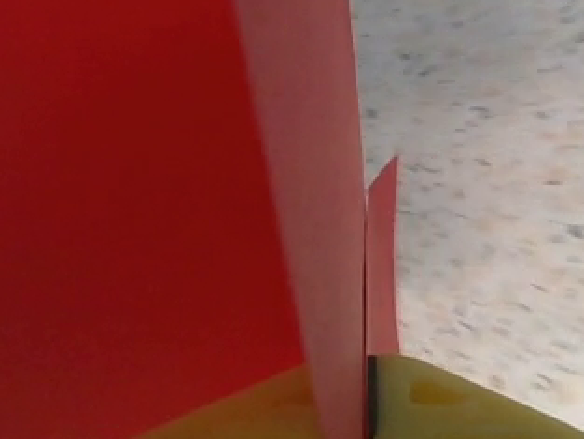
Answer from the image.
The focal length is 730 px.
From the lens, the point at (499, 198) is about 21.9 centimetres away.
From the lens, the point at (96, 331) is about 17.4 centimetres away.
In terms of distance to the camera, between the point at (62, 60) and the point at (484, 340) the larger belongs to the point at (484, 340).
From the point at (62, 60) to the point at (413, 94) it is 10.9 centimetres.
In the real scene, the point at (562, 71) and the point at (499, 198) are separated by 4.3 centimetres, point to point.
